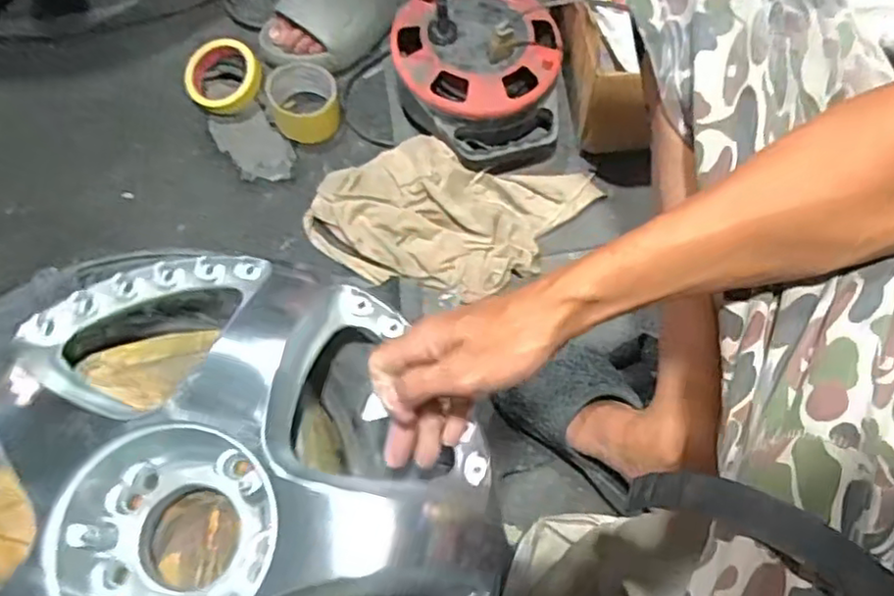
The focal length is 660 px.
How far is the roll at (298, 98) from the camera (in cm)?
82.4
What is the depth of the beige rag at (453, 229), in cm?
78.6
